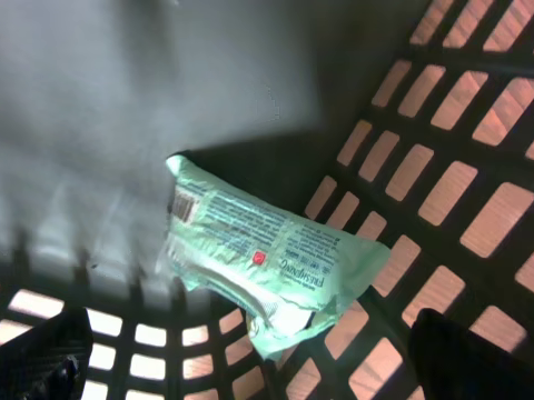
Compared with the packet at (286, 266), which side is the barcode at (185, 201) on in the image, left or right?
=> Left.
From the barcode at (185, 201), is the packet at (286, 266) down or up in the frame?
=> Down.
